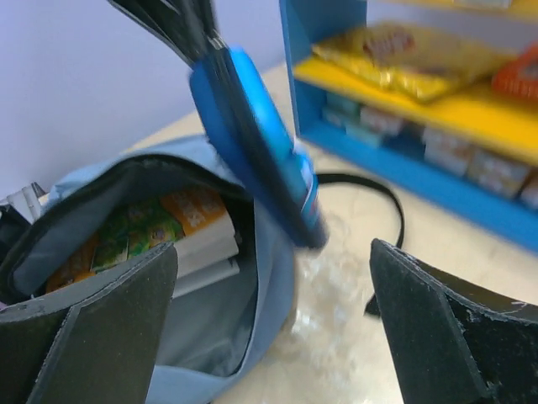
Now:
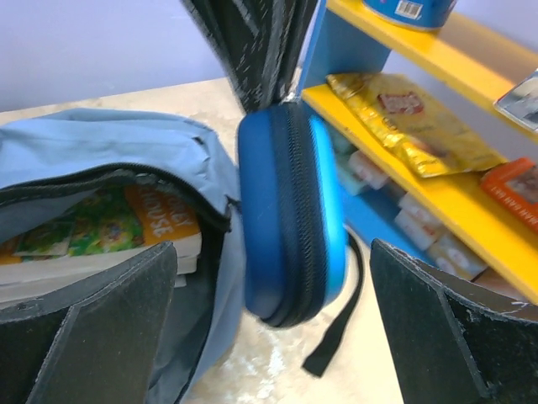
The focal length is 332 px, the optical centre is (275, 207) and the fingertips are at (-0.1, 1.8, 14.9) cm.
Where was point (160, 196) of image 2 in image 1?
[190, 196]
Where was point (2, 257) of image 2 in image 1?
[82, 274]
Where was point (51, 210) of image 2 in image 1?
[94, 215]
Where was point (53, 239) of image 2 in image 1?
[115, 252]
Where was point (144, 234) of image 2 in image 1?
[183, 229]
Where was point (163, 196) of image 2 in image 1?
[192, 195]
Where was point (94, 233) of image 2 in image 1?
[145, 239]
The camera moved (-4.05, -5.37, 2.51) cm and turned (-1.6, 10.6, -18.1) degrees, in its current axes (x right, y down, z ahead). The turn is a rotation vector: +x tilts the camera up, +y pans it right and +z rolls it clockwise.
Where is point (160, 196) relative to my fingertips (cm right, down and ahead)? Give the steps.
Same point in image 1: (190, 196)
Lens distortion: small
Without the rotation = (190, 196) rotated by (1.6, -10.6, 18.1) degrees = (131, 148)
Parallax in y = 148 − 196 = -48 px
Pixels from centre = 148 − 207 = -59 px
Depth = (focal length × move down − pixels from centre × move ahead) / parallax = (332 × (-5.37) − (-59) × 2.51) / (-48) = (-1782.84 − (-148.09)) / (-48) = -1634.75 / (-48) = 34.1 cm
Right of the camera = (x − centre x) × depth / focal length = (160 − 275) × 34.1 / 332 = -11.8 cm
Down from the camera = (y − centre y) × depth / focal length = (196 − 207) × 34.1 / 332 = -1.1 cm
From the fingertips = (right, down, depth) − fingertips = (-11.8, -1.1, 34.1) − (-0.1, 1.8, 14.9) = (-11.7, -2.9, 19.2) cm
Would the fingertips close on that exact spot? no
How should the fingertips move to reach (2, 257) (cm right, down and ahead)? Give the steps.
Same point in image 1: (82, 274)
Lens distortion: small
Without the rotation = (82, 274) rotated by (1.6, -10.6, 18.1) degrees = (-22, 191)
Parallax in y = 191 − 257 = -66 px
Pixels from centre = 191 − 207 = -16 px
Depth = (focal length × move down − pixels from centre × move ahead) / parallax = (332 × (-5.37) − (-16) × 2.51) / (-66) = (-1782.84 − (-40.16)) / (-66) = -1742.68 / (-66) = 26.4 cm
Right of the camera ≈ -22.1 cm
Down from the camera ≈ 4.0 cm
From the fingertips = (right, down, depth) − fingertips = (-22.1, 4.0, 26.4) − (-0.1, 1.8, 14.9) = (-22.0, 2.2, 11.5) cm
Would the fingertips close on that exact spot? no
